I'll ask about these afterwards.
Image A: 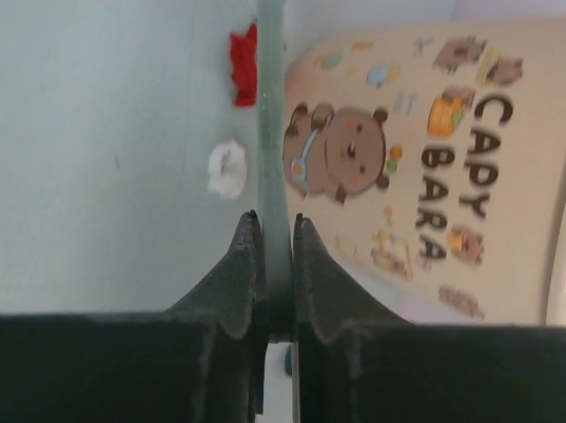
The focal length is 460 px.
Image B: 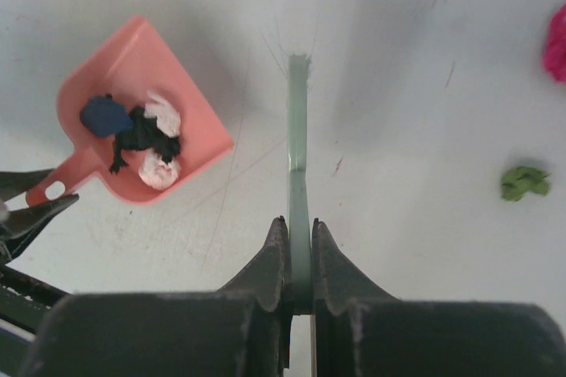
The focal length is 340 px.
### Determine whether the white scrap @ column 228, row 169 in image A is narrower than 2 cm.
no

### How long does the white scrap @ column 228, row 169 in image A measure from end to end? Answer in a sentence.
It's about 4.7 cm long.

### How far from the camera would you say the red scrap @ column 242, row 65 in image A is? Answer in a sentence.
It's about 33.7 cm away.

